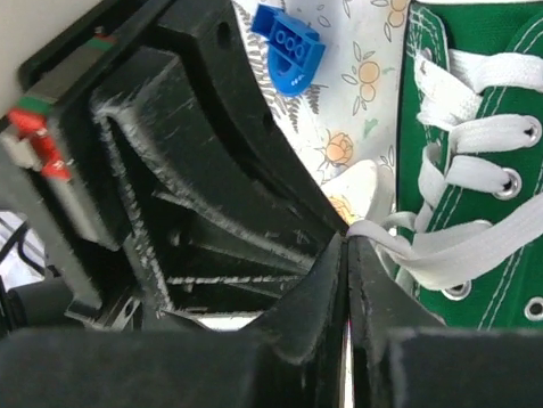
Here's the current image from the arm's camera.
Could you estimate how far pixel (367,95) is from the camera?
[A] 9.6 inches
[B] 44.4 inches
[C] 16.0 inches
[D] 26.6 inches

A

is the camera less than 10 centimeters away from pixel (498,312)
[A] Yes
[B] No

B

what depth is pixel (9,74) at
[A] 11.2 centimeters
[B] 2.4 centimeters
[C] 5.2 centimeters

A

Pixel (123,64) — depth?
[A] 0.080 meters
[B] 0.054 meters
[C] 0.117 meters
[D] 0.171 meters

C

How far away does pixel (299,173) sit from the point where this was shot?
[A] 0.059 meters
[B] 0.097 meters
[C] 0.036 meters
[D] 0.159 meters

D

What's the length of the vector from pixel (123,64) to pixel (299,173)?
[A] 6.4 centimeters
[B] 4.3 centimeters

A

